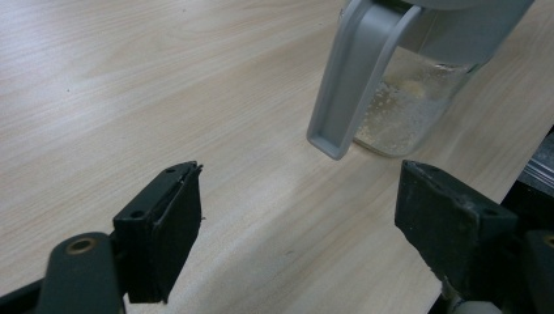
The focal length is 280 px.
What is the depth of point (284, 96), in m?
0.200
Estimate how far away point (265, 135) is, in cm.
17.6
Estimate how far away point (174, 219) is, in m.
0.075
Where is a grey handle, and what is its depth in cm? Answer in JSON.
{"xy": [375, 22], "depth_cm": 10.3}
